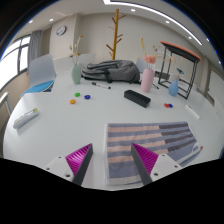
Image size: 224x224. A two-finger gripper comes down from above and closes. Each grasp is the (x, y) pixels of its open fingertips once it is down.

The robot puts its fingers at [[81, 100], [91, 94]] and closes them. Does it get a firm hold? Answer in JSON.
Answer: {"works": true}

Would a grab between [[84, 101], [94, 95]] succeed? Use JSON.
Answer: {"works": false, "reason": "slips"}

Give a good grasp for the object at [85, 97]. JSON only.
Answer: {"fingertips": [[82, 95], [91, 100]]}

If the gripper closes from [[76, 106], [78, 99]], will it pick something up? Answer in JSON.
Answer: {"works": false, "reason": "misses"}

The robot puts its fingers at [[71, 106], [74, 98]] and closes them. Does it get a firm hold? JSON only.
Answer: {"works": true}

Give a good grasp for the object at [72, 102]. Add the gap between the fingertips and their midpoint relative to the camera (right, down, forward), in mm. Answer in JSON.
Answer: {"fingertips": [[67, 103], [78, 101]], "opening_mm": 49, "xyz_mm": [-176, -41, 365]}

